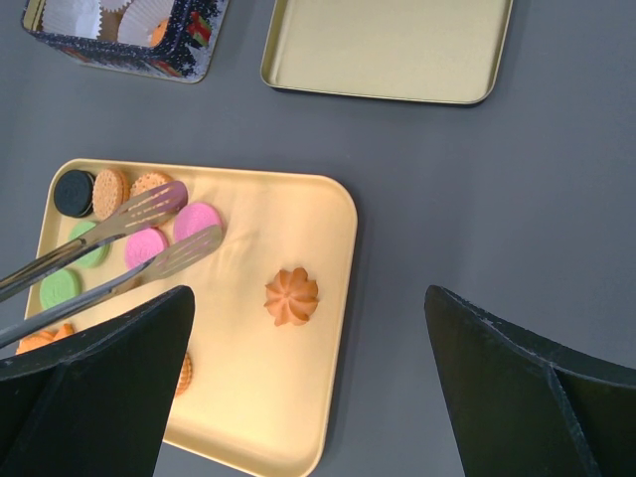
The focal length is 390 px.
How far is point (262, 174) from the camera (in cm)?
30.3
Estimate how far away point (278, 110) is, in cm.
31.7
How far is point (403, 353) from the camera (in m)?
0.266
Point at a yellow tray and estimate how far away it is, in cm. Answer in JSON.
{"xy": [252, 411], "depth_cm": 29.4}
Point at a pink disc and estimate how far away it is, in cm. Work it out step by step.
Location: (197, 216)
Opposite edges: (188, 204), (198, 230)
Span in pixels = sqrt((198 - 188)^2 + (230 - 204)^2) = 28 px
Actual span ≈ 2.4 cm
Distance from the camera = focal length * actual span / span in pixels = 390 * 2.4 / 28 = 33.4 cm
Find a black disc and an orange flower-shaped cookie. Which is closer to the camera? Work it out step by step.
Black disc: at (74, 188), depth ≈ 36.2 cm
Orange flower-shaped cookie: at (292, 293), depth ≈ 28.4 cm
Depths: 28.4 < 36.2
Closer to the camera: orange flower-shaped cookie
